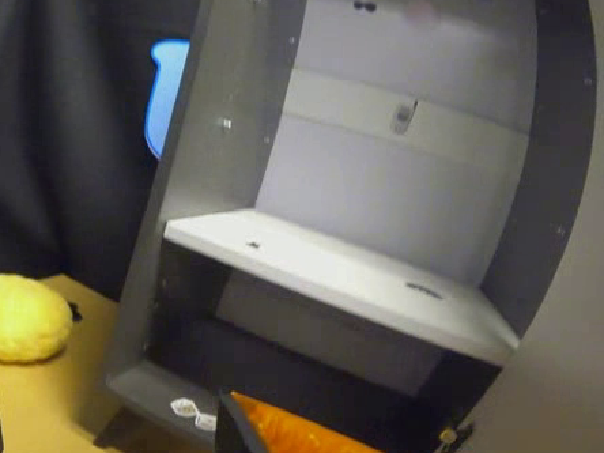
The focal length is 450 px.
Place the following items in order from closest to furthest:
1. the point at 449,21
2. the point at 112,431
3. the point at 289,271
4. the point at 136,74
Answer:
the point at 289,271 < the point at 112,431 < the point at 449,21 < the point at 136,74

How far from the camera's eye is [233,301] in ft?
1.995

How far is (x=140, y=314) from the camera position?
0.374m

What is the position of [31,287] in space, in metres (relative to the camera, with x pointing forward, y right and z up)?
(0.495, -0.353, -0.100)

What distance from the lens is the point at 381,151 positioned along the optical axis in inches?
22.16

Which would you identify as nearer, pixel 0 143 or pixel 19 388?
pixel 19 388

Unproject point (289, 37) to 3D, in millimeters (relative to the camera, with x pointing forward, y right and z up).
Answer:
(521, 3, 271)

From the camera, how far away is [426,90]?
21.57 inches

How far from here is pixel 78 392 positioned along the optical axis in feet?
1.577

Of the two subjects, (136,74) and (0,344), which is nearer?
(0,344)

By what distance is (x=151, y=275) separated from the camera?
1.181 ft

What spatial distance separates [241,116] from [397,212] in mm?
250

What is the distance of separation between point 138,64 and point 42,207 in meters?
0.387

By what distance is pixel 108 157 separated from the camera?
739 millimetres

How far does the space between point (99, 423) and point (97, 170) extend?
521 millimetres

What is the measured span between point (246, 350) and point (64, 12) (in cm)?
82.9

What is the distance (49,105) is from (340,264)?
0.681 metres

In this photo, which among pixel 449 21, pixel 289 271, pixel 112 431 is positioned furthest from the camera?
pixel 449 21

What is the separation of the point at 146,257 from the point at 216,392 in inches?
7.82

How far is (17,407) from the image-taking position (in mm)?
399

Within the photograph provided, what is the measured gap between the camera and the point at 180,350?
19.21 inches

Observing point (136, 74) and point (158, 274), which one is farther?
point (136, 74)

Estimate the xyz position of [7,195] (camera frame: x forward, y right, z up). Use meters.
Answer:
(0.738, -0.595, 0.073)
